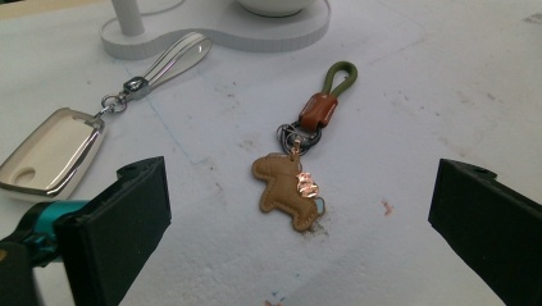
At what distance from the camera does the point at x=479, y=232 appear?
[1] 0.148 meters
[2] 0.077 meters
2

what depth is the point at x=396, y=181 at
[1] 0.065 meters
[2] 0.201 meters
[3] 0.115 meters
2

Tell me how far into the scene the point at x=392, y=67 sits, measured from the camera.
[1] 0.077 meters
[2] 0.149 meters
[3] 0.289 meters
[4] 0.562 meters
3

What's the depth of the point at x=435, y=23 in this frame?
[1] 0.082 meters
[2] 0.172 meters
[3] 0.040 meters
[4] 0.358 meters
4

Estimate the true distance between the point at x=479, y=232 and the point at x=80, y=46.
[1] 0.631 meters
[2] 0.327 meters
2

